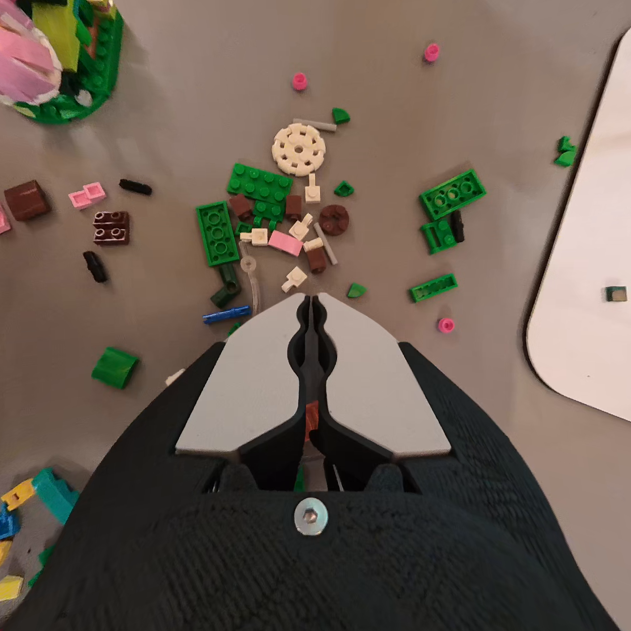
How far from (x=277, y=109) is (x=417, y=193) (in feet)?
0.30

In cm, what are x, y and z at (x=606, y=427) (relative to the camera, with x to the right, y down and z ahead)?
(15.0, 5.8, 15.1)

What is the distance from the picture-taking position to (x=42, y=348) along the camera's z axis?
0.483ft

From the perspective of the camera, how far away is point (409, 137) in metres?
0.16

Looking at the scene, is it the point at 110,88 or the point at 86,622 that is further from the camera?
the point at 110,88

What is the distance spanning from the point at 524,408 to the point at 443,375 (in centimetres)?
10.4

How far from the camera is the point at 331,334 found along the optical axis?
9.8 cm

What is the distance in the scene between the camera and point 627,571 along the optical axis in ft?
0.48

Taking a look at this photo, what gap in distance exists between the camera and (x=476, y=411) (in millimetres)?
73

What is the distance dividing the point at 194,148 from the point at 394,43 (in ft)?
0.42

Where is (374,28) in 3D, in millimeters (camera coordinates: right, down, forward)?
(34, -164, 166)

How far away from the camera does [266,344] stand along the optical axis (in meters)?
0.09

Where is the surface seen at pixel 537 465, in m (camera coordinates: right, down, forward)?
(0.113, 0.076, 0.149)

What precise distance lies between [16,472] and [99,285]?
9.9cm

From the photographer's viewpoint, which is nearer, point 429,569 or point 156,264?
point 429,569

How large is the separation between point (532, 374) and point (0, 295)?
278 mm

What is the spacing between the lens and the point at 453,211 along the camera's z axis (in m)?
0.15

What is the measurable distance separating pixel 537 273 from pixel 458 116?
0.10m

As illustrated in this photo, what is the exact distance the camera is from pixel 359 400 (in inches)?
2.94

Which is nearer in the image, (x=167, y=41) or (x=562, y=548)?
(x=562, y=548)

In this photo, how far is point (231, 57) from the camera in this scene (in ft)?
0.53
